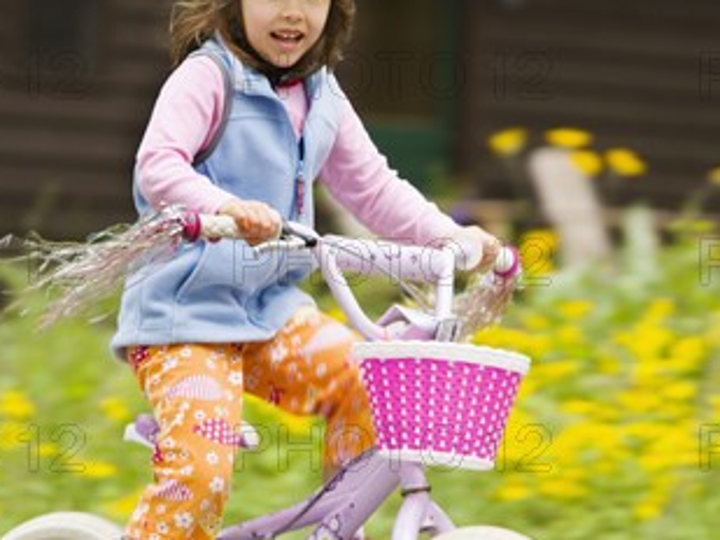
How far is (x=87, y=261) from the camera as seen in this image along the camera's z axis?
8.69m

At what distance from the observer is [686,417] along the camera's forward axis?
13.8 metres

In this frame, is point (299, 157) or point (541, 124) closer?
point (299, 157)

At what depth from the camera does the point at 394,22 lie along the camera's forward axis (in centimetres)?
3378

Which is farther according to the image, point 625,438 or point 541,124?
point 541,124

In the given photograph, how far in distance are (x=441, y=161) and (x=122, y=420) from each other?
61.1 feet

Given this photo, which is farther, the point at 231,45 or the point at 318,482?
the point at 318,482

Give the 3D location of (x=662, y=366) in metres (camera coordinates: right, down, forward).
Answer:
(0.92, 0.29, 13.95)

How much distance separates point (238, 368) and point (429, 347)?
3.89 ft

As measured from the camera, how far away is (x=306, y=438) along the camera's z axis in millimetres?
14596

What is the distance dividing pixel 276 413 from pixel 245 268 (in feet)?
18.6

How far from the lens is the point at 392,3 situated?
111ft

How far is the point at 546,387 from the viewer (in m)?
14.8

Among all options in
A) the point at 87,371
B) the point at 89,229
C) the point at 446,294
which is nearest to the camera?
the point at 446,294

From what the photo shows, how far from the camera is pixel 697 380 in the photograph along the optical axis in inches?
573

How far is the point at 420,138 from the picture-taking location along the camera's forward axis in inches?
1310

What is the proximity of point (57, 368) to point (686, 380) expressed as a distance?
301cm

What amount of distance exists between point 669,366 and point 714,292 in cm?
182

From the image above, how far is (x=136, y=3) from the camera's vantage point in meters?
30.8

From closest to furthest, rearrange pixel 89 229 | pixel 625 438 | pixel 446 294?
1. pixel 446 294
2. pixel 625 438
3. pixel 89 229

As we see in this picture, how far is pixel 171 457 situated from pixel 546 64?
25.3 metres

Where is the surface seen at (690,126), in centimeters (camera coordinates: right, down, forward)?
(257, -111, 3553)

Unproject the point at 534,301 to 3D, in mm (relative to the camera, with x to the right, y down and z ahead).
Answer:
(634, 114, 16599)
